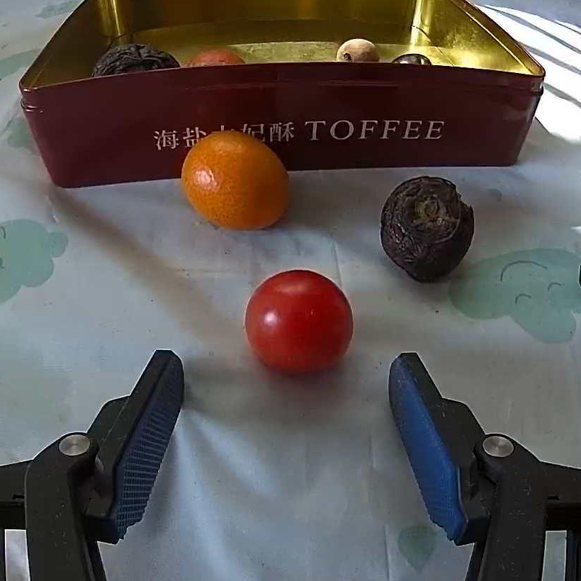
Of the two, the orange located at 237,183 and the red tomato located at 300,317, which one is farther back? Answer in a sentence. Between the orange located at 237,183 and the red tomato located at 300,317, the object deeper in the scene is the orange.
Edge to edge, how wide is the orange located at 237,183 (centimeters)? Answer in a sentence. For the orange located at 237,183, the width is 3.8 cm.
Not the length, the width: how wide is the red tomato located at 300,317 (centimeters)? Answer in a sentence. The red tomato located at 300,317 has a width of 2.9 cm.
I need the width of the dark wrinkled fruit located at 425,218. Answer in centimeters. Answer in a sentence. The dark wrinkled fruit located at 425,218 has a width of 3.4 cm.
